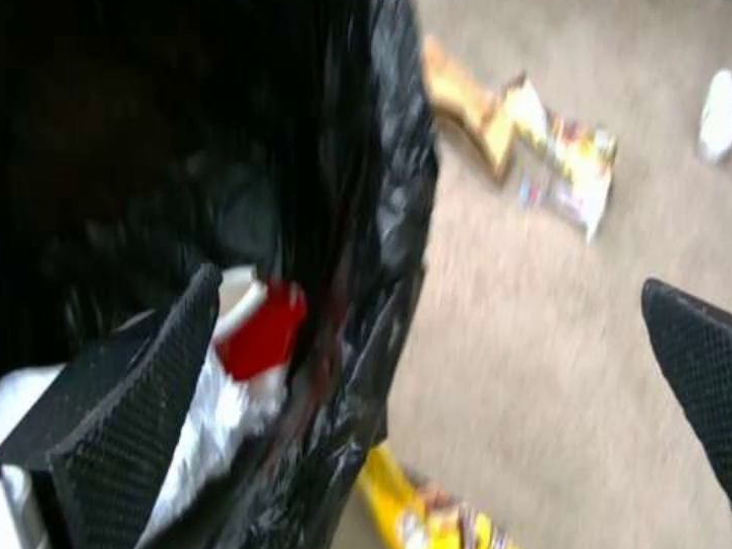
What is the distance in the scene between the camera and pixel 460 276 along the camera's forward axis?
0.556 meters

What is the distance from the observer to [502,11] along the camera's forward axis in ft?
2.898

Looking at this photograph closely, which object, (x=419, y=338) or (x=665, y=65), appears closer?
(x=419, y=338)

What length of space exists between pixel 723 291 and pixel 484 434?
1.146 feet

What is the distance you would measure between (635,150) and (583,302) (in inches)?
10.33

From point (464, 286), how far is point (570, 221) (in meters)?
0.172

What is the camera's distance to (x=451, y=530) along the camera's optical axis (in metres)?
0.397

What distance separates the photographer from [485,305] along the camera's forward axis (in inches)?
21.12

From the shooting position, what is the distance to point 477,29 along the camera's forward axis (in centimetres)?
84.6

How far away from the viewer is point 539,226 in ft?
1.985

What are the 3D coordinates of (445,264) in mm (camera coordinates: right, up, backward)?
(92, 8, -565)

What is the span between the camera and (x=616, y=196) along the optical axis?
2.099 ft

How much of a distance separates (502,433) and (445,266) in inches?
6.46

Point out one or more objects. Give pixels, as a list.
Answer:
- red-white packet [257, 330]

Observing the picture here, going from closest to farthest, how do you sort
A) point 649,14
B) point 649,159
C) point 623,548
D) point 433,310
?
point 623,548, point 433,310, point 649,159, point 649,14

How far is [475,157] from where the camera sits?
0.652 metres

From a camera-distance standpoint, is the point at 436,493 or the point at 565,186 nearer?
the point at 436,493

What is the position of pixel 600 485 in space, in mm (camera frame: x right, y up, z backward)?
(214, -145, -433)
